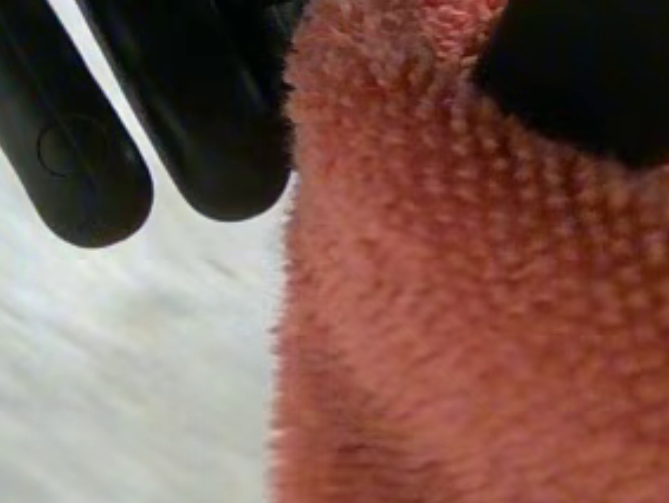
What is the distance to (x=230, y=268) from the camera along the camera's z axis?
2.584 ft

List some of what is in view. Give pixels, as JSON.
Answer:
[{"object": "towel", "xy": [646, 435]}]

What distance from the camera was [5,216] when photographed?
683mm

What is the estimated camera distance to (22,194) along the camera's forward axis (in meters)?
0.697

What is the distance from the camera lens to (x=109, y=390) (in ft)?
2.220

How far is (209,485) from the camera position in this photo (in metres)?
0.695

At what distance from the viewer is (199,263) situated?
770mm

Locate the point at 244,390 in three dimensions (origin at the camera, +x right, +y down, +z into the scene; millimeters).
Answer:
(-72, 112, 747)

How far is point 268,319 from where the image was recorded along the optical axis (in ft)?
2.591

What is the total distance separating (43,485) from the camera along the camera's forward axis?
623mm

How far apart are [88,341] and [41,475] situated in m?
0.104

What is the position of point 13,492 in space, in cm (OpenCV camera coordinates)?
(-20.9, 15.7, 60.8)
